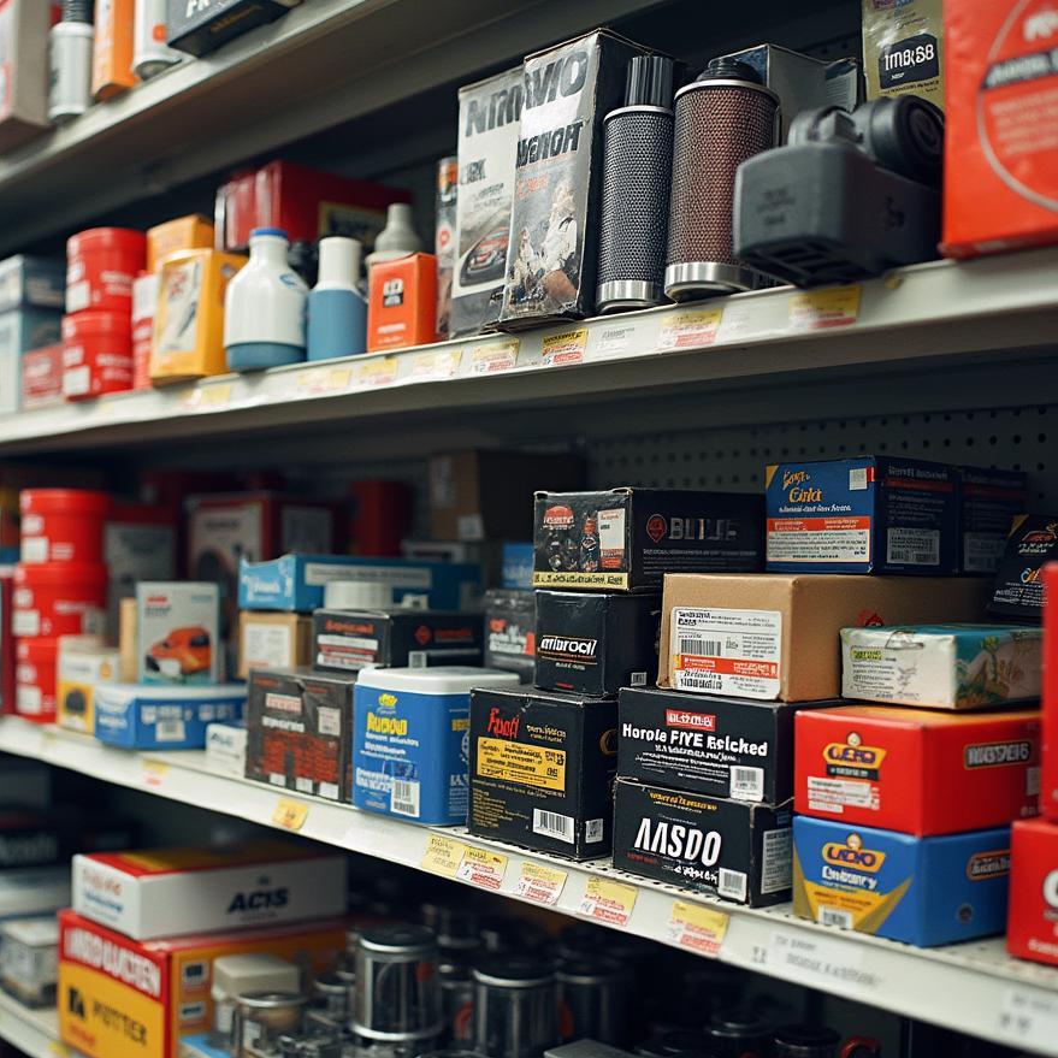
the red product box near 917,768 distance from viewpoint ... 4 ft
